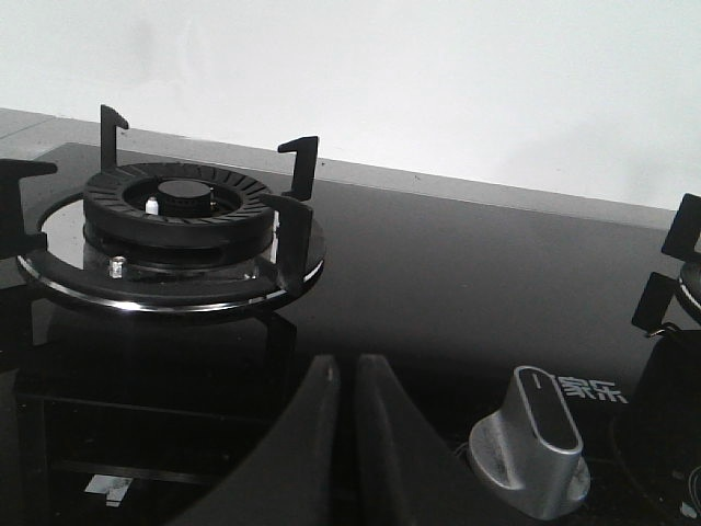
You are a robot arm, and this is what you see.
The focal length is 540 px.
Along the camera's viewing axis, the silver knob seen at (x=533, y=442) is 169 millimeters out.
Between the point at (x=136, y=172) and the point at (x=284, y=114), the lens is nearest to the point at (x=136, y=172).
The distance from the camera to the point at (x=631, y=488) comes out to 203 millimeters.
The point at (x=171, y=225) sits 282 millimeters from the camera.
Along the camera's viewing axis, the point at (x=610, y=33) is 543 millimeters out.
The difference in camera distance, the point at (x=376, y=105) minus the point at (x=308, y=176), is 170 millimeters.
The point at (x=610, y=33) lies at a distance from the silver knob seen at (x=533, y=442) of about 503 millimeters.
